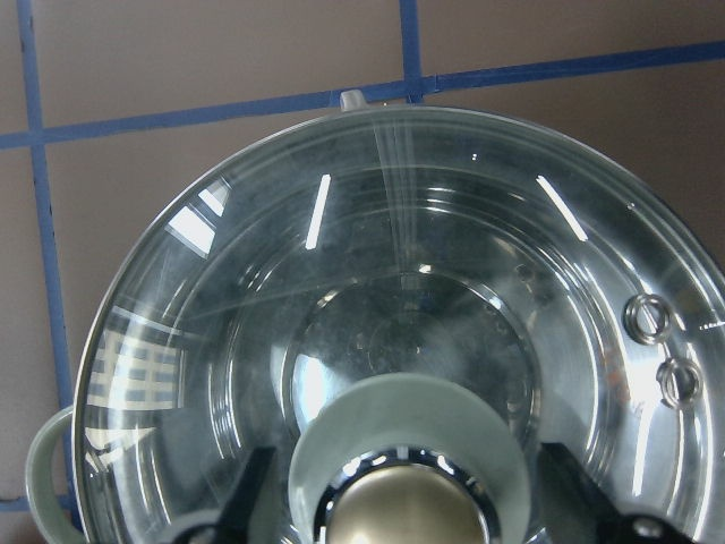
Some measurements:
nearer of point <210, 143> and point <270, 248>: point <270, 248>
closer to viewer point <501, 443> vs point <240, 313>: point <501, 443>
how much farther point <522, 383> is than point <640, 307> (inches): 2.8
